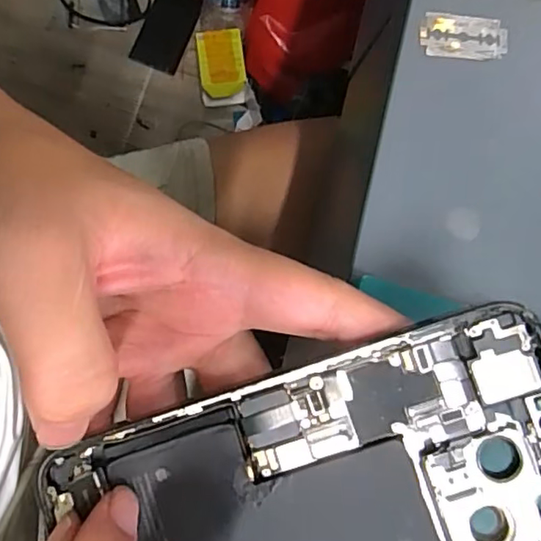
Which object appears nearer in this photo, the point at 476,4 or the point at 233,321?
the point at 233,321

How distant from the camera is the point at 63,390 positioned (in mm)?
135

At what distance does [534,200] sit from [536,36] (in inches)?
3.18

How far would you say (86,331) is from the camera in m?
0.137

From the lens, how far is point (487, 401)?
0.170 m

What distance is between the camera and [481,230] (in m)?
0.251

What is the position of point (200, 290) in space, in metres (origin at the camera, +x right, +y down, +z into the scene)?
(-0.021, 0.006, 0.167)

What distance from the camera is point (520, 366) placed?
0.170 m

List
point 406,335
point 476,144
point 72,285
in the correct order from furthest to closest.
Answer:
point 476,144, point 406,335, point 72,285

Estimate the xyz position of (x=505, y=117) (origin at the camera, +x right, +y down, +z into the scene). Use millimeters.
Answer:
(109, -71, 256)

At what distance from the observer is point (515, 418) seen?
17.3cm

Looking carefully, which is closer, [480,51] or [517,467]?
[517,467]

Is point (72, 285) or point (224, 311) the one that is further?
point (224, 311)

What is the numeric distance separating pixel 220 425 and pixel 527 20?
23.5cm

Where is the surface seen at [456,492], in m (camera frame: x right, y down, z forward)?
(0.055, 0.065, 0.172)

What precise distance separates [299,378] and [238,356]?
22 mm

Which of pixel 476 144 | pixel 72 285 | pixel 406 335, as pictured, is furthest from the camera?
pixel 476 144

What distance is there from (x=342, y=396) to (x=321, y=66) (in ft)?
2.552

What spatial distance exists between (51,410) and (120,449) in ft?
0.147

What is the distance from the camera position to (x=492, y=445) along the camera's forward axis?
17.8cm

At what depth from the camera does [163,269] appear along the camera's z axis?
0.161m

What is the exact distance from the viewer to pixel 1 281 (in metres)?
0.131
